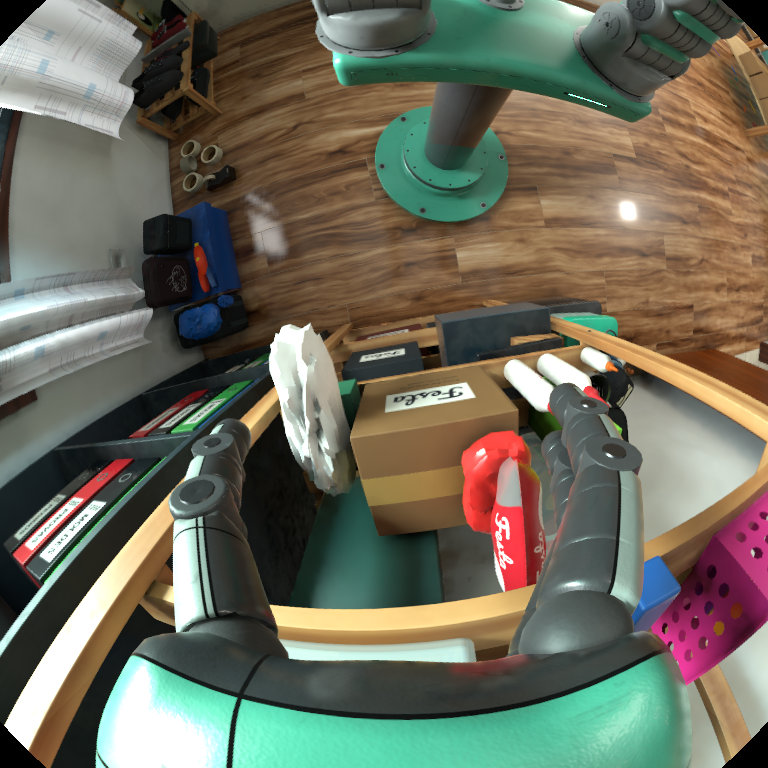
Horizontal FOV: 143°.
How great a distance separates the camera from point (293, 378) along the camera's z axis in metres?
0.355

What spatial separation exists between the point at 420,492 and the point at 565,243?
1.277 metres

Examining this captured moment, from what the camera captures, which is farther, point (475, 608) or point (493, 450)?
point (493, 450)

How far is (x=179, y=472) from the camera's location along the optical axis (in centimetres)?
34.1

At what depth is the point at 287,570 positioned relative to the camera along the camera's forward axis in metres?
0.555

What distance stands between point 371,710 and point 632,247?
1737 mm

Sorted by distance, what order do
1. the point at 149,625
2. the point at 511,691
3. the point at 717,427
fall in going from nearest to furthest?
the point at 511,691, the point at 149,625, the point at 717,427

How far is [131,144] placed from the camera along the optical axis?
72.0cm

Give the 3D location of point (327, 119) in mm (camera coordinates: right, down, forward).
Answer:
(-240, -1126, 956)

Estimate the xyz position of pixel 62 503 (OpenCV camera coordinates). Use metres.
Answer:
(-0.562, 0.209, 0.296)

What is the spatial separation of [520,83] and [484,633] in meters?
0.664

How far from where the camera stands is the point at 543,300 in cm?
108.9

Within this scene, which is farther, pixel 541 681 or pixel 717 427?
pixel 717 427

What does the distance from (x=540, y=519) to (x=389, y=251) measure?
1.129 metres

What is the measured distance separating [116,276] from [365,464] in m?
1.080

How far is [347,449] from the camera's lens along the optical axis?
0.430 metres

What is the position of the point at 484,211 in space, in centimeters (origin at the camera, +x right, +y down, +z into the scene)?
(39.5, -67.7, 103.6)

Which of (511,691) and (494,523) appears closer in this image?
(511,691)

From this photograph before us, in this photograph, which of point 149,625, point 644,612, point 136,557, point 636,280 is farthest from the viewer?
point 636,280

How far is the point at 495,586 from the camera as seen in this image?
529 millimetres

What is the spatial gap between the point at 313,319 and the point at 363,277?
275mm

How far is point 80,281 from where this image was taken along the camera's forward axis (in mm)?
580

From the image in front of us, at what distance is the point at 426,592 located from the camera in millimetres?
315
